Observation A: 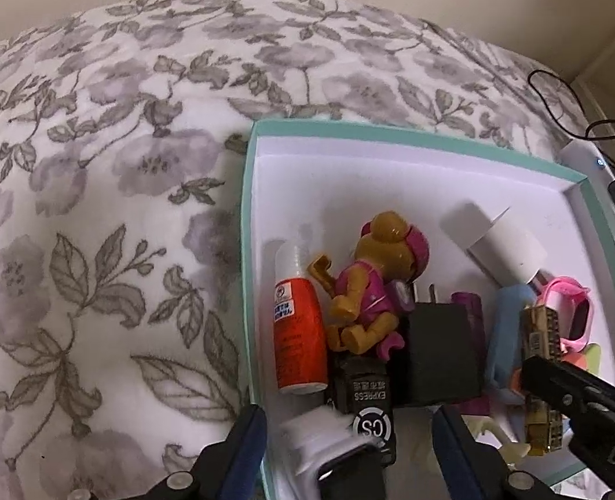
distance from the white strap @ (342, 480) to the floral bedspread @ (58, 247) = 20.3 centimetres
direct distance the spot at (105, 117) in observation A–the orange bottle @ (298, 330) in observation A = 21.7 centimetres
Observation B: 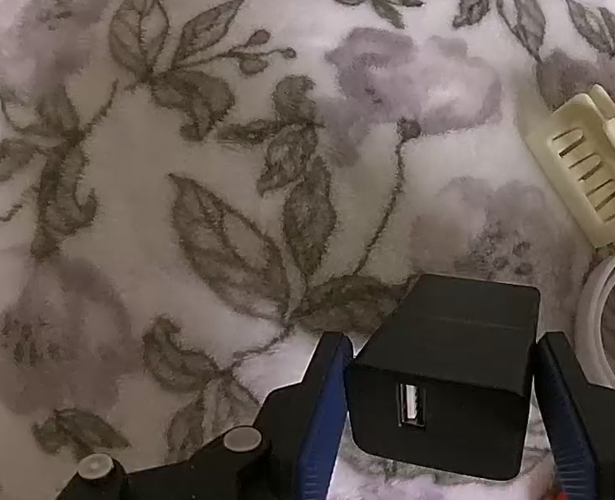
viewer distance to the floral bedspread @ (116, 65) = 17.3 centimetres
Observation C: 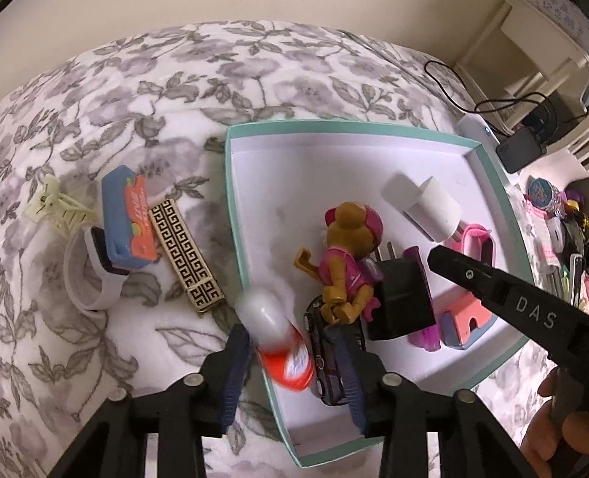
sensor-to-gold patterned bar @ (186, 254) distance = 14.9 centimetres
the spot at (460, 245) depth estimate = 19.3 centimetres
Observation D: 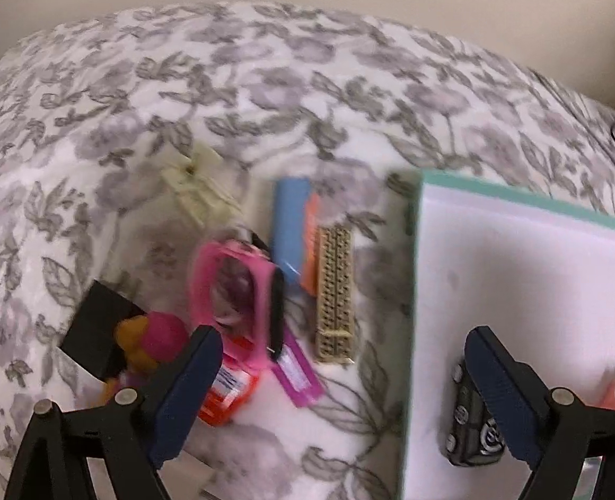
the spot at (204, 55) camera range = 29.7 centimetres
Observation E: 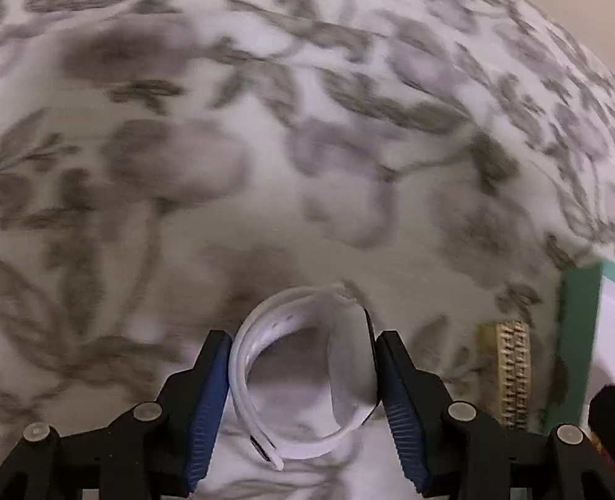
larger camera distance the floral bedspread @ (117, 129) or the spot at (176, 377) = the floral bedspread @ (117, 129)
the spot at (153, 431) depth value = 7.0 centimetres
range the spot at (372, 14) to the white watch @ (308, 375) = 20.8 centimetres
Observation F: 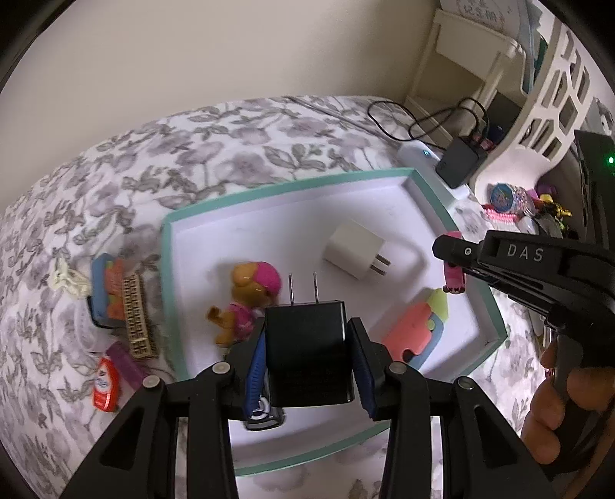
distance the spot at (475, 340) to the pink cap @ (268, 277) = 22.3 centimetres
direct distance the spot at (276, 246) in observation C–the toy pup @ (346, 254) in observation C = 5.2 centimetres
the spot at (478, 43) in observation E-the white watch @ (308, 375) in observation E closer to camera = the white watch @ (308, 375) in observation E
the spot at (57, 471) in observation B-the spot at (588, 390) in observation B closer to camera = the spot at (588, 390) in observation B
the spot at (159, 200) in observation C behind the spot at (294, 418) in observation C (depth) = 3.4 centimetres
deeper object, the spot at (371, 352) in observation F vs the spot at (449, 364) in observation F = the spot at (449, 364) in observation F
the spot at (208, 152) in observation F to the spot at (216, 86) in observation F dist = 18.1 centimetres
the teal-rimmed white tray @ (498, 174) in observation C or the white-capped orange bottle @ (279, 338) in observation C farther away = the teal-rimmed white tray
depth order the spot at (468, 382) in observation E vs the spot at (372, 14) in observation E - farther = the spot at (372, 14) in observation E
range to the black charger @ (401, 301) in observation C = 14.8 centimetres
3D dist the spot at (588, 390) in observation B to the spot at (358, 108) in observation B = 12.3 centimetres
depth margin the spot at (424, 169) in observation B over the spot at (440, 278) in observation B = 2.2 centimetres
